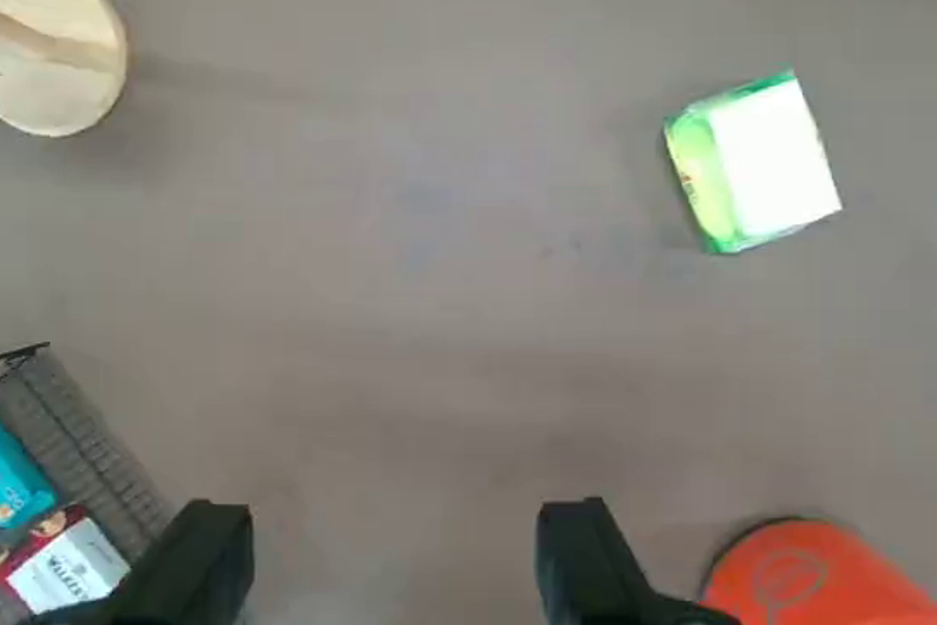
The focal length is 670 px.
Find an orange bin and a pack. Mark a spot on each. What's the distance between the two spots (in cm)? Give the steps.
Orange bin: at (823, 599), depth ≈ 51.5 cm
Pack: at (754, 163), depth ≈ 54.1 cm
Difference in the image plane ≈ 34.8 cm
Depth difference = 54.1 − 51.5 = 2.6 cm
Total distance = √(difference in the image plane² + depth difference²) = √(34.8² + 2.6²) = 34.9 cm
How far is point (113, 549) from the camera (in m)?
0.643
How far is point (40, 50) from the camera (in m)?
0.599
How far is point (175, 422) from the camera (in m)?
0.653
